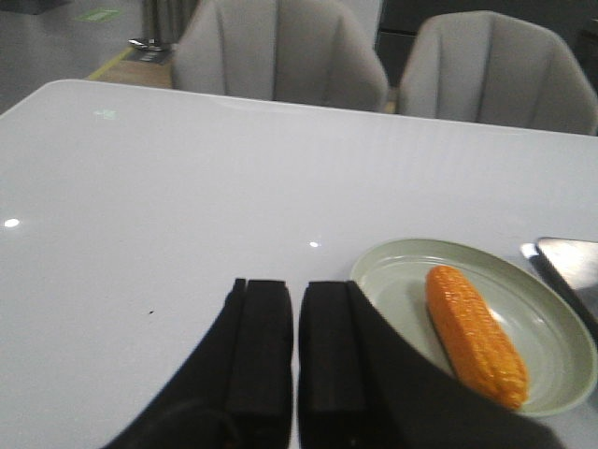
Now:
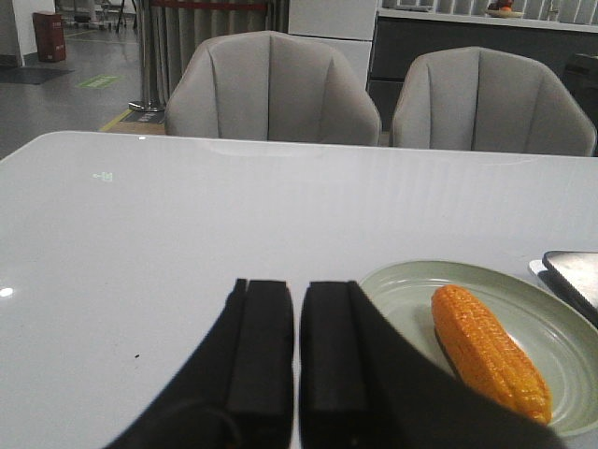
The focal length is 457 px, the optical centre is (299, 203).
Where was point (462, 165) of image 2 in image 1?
[465, 137]
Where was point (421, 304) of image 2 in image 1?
[416, 280]
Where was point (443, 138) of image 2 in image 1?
[450, 103]
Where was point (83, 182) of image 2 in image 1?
[90, 137]
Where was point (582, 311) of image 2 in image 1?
[566, 298]
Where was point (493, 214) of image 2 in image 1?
[492, 191]
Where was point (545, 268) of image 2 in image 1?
[535, 253]
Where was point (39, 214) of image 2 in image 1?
[48, 169]
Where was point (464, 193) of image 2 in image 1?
[466, 167]
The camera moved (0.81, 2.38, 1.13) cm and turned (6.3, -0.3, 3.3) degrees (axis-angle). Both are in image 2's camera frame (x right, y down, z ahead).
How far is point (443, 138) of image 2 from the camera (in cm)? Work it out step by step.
Same point in image 1: (450, 103)
Lens distortion: small
Without the rotation = (450, 103) rotated by (-6.3, 0.3, -3.3) degrees = (445, 146)
Disparity in y = 146 − 138 = 8 px, too small to triangulate
Depth by eye ≈ 115.9 cm
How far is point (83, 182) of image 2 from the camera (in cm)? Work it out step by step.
Same point in image 1: (90, 137)
Lens distortion: small
Without the rotation = (90, 137) rotated by (-6.3, 0.3, -3.3) degrees = (93, 200)
Disparity in y = 200 − 182 = 18 px
Pixels from centre = 200 − 203 = -3 px
Depth = (focal length × move down − pixels from centre × move ahead) / disparity = (457 × 2.38 − (-3) × 1.13) / 18 = (1087.66 − (-3.39)) / 18 = 1091.05 / 18 = 60.6 cm
